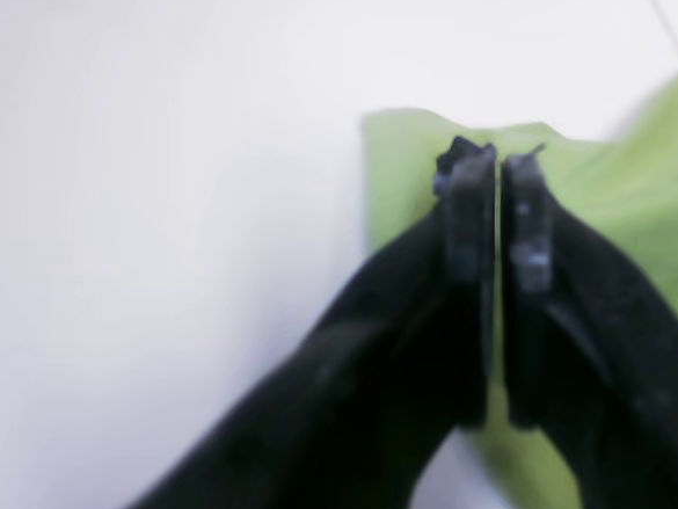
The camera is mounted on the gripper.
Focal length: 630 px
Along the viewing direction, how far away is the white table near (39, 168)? 27.1 centimetres
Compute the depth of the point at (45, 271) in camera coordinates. 26.2 centimetres
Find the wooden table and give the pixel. not visible
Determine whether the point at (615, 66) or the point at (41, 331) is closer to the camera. the point at (615, 66)
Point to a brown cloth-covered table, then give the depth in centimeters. not found
